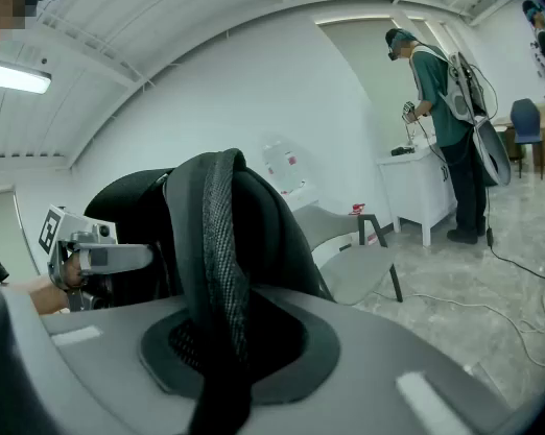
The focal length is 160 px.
Estimate depth: the chair seen at (x=352, y=258). I need it in m.
About 0.94 meters.
